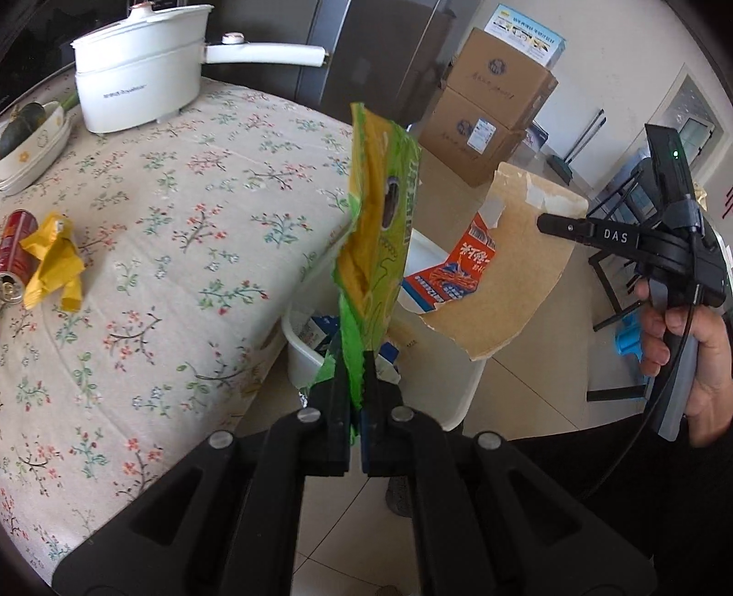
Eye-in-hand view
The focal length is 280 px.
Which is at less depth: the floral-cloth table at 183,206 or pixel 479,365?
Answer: Closer: the floral-cloth table at 183,206
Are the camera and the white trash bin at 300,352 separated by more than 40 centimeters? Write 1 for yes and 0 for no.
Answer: 0
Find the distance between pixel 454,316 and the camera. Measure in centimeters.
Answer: 25.6 centimeters or so.
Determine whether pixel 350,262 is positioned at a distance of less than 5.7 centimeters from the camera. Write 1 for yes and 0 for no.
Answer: 0
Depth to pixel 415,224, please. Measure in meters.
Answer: It's about 0.783 meters away.
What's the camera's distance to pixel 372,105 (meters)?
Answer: The depth is 0.678 meters.
